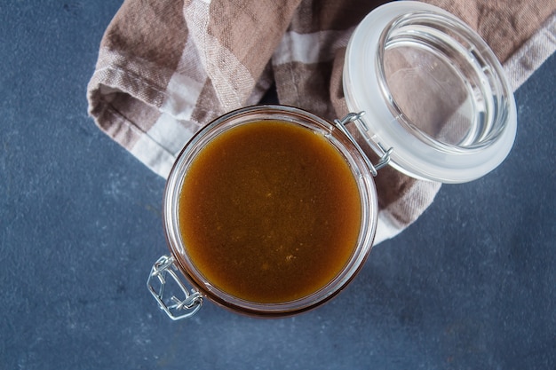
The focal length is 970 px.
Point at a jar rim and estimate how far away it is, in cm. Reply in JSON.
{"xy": [337, 143], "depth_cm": 42.9}
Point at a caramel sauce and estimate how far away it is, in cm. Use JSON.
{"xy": [269, 211], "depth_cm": 42.0}
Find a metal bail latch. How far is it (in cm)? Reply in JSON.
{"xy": [359, 121], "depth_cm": 43.6}
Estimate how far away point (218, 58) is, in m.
0.45
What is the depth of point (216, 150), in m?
0.42
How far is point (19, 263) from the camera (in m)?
0.49
